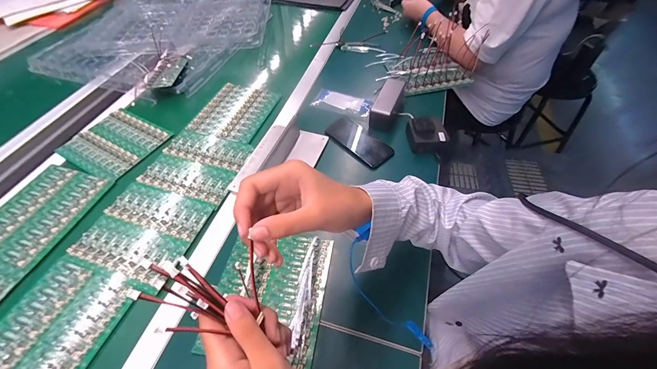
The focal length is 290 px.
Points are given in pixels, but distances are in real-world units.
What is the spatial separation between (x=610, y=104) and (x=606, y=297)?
2430 millimetres

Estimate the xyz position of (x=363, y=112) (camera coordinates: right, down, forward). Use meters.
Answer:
(0.085, -0.173, 0.691)

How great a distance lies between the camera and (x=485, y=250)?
1.073ft

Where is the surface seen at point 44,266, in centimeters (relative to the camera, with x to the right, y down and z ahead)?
(-47.9, 13.9, 48.5)

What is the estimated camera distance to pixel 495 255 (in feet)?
1.048

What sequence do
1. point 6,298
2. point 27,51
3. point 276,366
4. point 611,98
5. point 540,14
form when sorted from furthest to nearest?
point 611,98, point 27,51, point 540,14, point 6,298, point 276,366

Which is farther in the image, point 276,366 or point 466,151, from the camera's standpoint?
point 466,151

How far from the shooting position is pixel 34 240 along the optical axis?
0.509 metres

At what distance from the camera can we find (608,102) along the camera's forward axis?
6.176ft

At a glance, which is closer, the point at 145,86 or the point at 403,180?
the point at 403,180

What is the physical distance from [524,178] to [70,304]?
1179mm

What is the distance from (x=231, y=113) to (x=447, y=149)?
0.750 metres

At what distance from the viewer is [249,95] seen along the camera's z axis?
74.4cm

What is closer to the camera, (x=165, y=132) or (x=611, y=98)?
(x=165, y=132)

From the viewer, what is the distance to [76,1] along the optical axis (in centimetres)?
107.6

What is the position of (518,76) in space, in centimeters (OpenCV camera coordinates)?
(59.5, -33.7, 89.8)

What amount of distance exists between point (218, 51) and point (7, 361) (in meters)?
0.796

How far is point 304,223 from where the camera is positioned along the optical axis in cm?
22.0

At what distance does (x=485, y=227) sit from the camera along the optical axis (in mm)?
314

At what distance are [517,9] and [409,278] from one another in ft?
2.240

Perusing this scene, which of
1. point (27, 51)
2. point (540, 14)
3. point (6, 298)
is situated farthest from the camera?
point (27, 51)

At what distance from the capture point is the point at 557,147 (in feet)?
4.797

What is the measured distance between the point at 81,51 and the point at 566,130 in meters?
1.945
